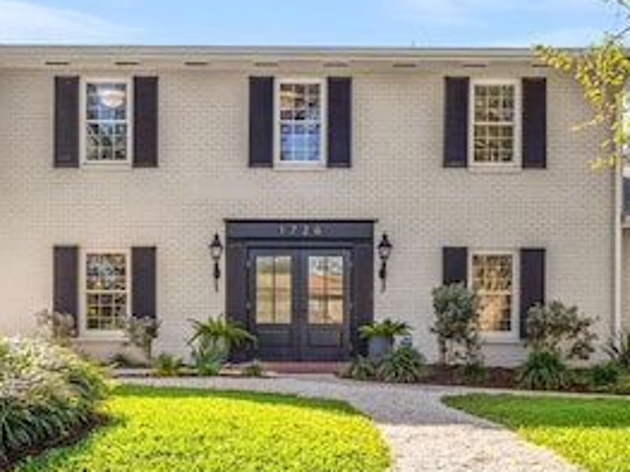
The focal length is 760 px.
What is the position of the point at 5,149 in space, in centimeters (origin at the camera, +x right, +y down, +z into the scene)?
(-515, -144, 1243)

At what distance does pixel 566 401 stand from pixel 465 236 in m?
3.88

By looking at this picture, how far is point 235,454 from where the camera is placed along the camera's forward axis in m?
6.02

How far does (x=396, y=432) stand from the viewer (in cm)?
747

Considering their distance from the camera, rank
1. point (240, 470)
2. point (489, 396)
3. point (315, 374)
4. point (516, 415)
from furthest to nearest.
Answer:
point (315, 374) > point (489, 396) > point (516, 415) > point (240, 470)

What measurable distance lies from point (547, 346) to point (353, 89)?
5.25m

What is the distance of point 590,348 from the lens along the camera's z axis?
40.7ft

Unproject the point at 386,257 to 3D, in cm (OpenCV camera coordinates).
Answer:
(119, 35, 1261)

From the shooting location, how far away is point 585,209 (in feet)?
41.8

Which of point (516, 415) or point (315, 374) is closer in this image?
point (516, 415)

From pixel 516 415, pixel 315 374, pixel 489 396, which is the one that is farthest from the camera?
pixel 315 374

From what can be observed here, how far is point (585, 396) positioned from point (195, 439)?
19.7 feet

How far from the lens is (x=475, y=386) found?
1109 cm

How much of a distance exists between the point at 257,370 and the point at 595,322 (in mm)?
5714

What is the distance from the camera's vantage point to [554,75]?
12.5m

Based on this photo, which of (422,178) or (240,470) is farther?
(422,178)

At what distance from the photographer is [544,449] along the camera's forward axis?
6.85 m

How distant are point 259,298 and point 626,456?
23.7 feet

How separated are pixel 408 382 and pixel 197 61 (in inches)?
239

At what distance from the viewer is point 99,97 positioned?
1257 centimetres

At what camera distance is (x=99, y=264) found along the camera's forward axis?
12689mm

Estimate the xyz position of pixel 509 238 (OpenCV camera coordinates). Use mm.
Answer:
(3232, 32, 12723)

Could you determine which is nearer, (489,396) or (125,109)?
(489,396)
